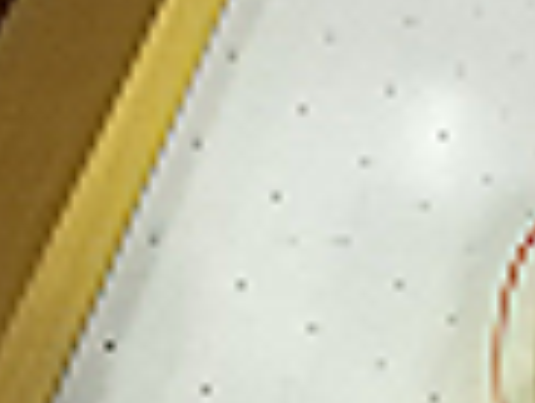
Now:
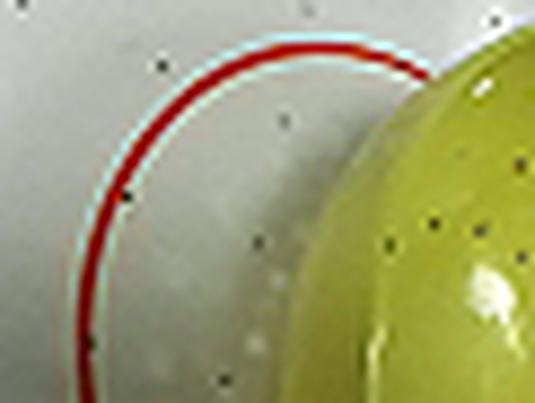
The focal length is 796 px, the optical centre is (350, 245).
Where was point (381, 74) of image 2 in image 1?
out of view
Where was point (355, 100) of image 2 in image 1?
out of view
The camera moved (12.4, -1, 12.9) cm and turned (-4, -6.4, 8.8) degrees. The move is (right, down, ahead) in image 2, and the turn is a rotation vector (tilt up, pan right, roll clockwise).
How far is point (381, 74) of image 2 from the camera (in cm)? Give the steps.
In image 1: out of view, so can't triangulate
Depth ≈ 17.4 cm
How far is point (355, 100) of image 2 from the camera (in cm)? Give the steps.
In image 1: out of view, so can't triangulate
Depth ≈ 16.8 cm
